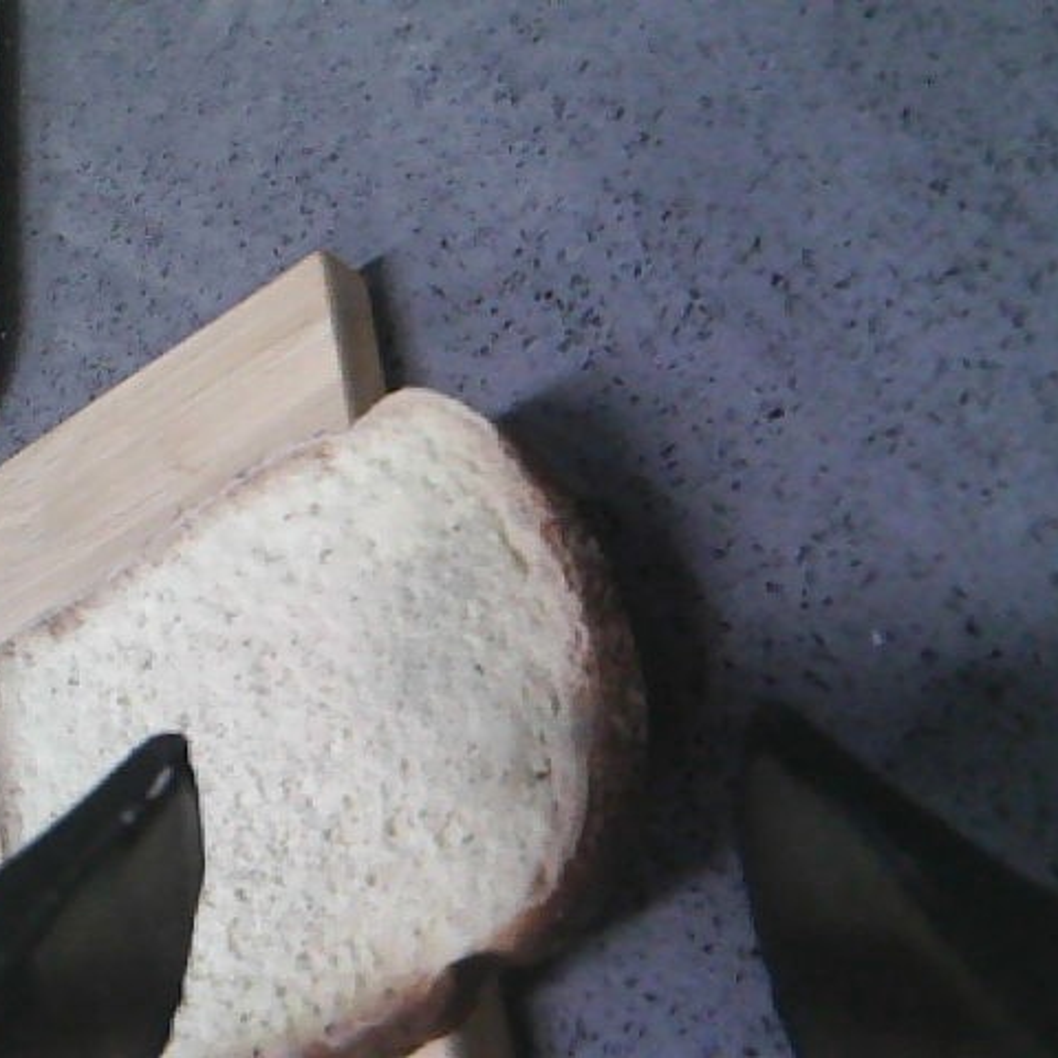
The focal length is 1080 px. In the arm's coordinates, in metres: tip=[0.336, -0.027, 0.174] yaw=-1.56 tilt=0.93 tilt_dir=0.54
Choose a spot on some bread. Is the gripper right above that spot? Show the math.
Bread: at (355, 686)
Going straight down, the gripper lands at: (741, 852)
Offset right in the picture ≈ -0.051 m
Offset up in the picture ≈ 0.028 m
Picture right, in the arm's axes = (cos(yaw), sin(yaw)) = (cos(-1.56), sin(-1.56)) = (0.011, -1.000)
Picture up, in the arm's axes = (-sin(yaw), cos(yaw)) = (1.000, 0.011)
Move = offset right * picture right + offset up * picture up = -0.051 * (0.011, -1.000) + 0.028 * (1.000, 0.011) = (0.027, 0.051) m
New position = tip + move = (0.336, -0.027) + (0.027, 0.051) = (0.363, 0.024) m
Distance to move = sqrt(0.027^2 + 0.051^2) = 0.058 m
Lined up (within 0.02 m)? 0.058 >= 0.02, so no
